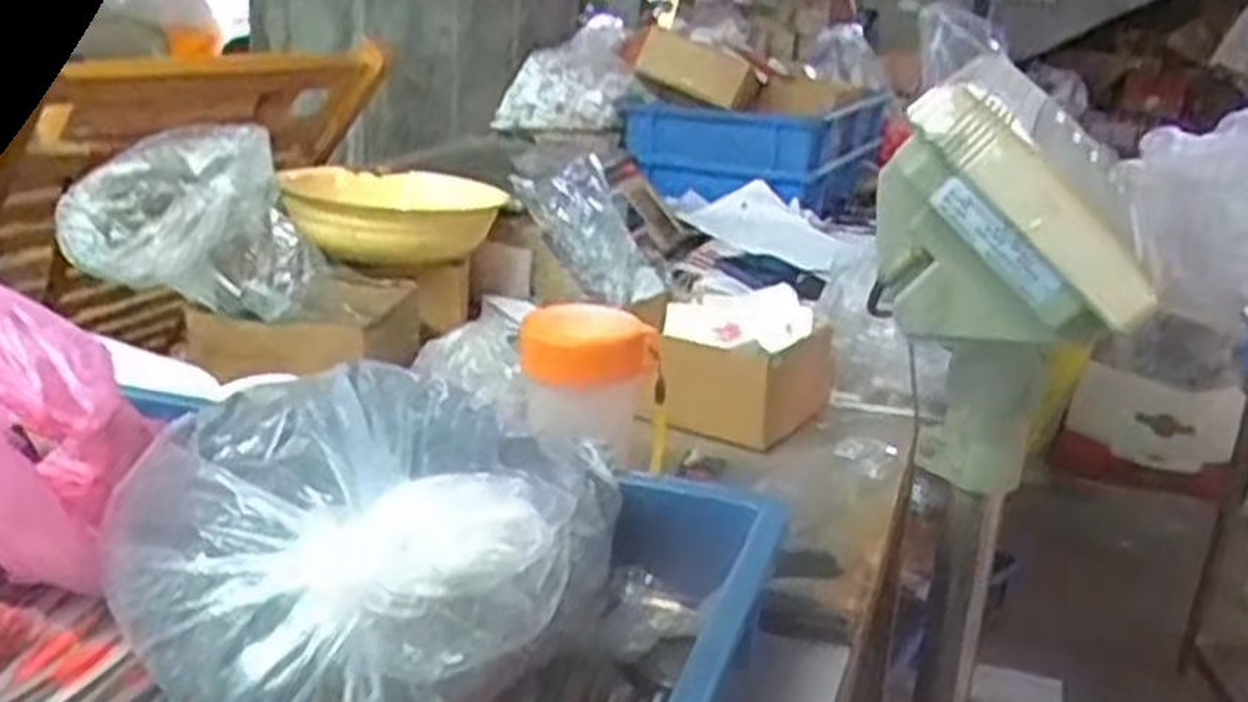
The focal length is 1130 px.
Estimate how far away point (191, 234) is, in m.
0.782
